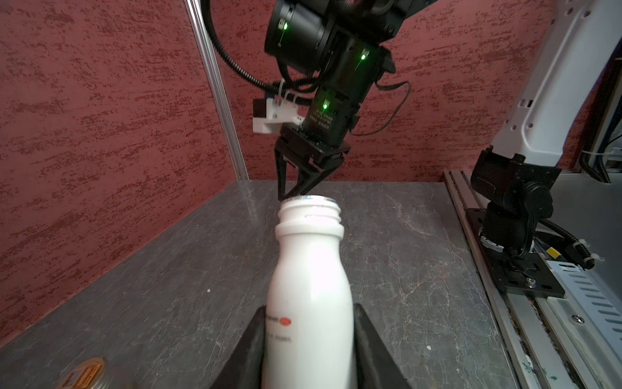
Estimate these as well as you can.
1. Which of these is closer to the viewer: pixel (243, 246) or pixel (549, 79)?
Pixel (549, 79)
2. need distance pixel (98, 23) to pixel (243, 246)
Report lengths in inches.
~21.8 inches
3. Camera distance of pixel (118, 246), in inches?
~20.6 inches
